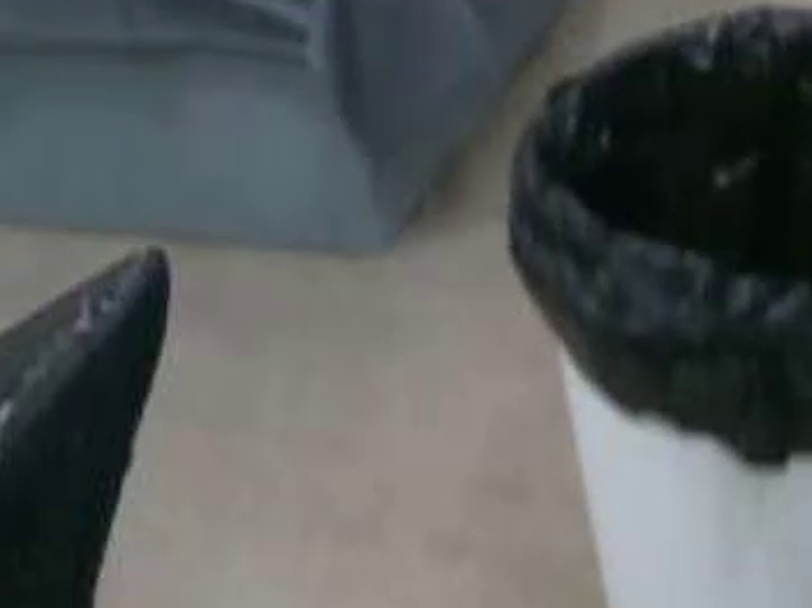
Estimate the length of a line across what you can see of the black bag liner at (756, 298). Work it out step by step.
Real size: about 24.3 cm
Edge pixels: (756, 10), (756, 463)
Size in pixels = 463 - 10 = 453 px
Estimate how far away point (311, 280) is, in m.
1.073
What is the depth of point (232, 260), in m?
1.124
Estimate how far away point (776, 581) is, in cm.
56.1
